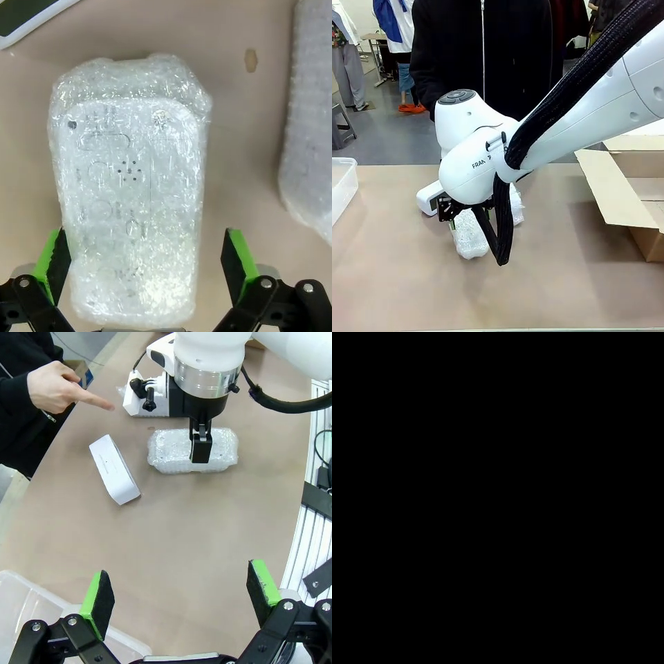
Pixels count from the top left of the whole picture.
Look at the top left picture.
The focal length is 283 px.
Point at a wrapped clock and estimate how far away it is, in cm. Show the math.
Location: (129, 196)
Edges: (56, 184), (203, 195)
Size in pixels = √((203 − 56)² + (195 − 184)²) = 147 px
Actual size ≈ 7.6 cm
Distance = focal length × actual size / size in pixels = 283 × 7.6 / 147 = 14.6 cm
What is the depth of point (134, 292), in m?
0.15
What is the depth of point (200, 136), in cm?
13.3
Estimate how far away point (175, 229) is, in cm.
14.4
